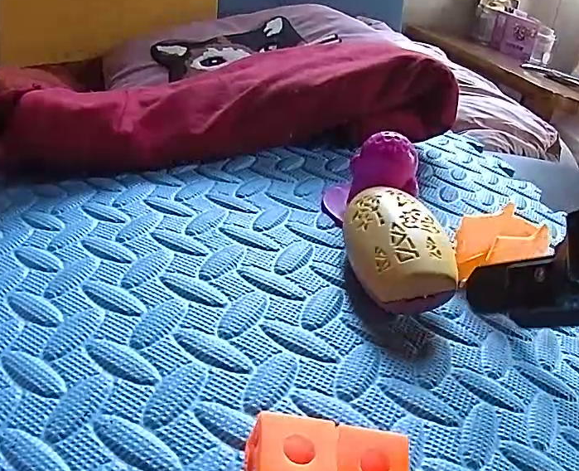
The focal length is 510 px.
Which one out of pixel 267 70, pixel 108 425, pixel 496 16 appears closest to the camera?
pixel 108 425

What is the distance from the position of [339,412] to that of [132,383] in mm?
67

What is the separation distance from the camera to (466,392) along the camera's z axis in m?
0.169

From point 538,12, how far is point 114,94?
152.9cm

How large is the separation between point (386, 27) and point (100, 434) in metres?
0.930

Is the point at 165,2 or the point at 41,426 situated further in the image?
the point at 165,2

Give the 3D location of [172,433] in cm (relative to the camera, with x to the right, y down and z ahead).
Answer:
(-3.4, 5.6, 13.7)

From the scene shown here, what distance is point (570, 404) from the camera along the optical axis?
17.2 cm

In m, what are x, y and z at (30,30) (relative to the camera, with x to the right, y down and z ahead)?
(-0.423, -0.386, 0.749)

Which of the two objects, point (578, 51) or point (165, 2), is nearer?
point (165, 2)

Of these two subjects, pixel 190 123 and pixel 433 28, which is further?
pixel 433 28

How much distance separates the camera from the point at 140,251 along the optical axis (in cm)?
21.5

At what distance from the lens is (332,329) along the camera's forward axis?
187mm

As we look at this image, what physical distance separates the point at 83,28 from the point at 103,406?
0.820 metres

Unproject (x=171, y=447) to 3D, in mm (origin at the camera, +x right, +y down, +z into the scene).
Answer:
(-34, 59, 133)

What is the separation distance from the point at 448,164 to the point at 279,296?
0.225 metres

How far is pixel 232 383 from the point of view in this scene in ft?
0.515

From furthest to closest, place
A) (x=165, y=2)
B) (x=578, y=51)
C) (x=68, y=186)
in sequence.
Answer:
(x=578, y=51)
(x=165, y=2)
(x=68, y=186)

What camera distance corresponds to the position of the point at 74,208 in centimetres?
24.3

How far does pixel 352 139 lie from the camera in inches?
13.61

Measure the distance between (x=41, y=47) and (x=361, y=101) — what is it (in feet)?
2.257

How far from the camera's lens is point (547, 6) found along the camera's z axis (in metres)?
1.365

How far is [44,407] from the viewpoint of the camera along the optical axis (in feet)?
0.454
